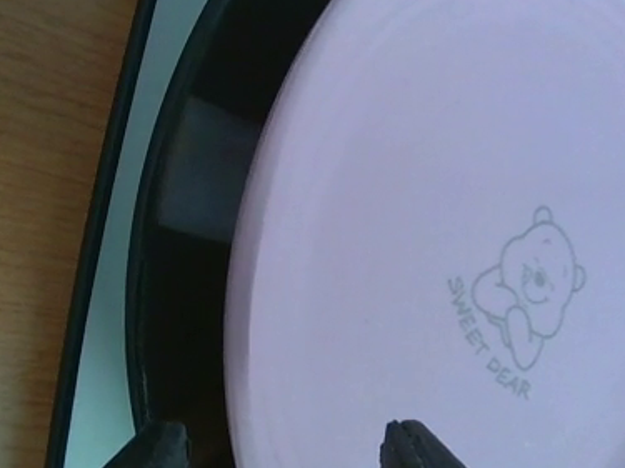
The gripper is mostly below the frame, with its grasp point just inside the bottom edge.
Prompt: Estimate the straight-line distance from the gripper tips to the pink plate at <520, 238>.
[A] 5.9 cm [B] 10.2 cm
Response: B

